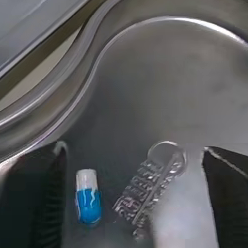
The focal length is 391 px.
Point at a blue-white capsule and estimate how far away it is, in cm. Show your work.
Pixel: (87, 195)
Edges: (88, 169), (88, 224)
Span in the image = 224 - 169 = 55 px
Actual span ~ 2.1 cm
Distance from the camera = focal length * actual span / span in the image = 391 * 2.1 / 55 = 14.9 cm
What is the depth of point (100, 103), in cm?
16.1
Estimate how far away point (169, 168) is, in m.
0.157
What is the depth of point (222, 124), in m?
0.168
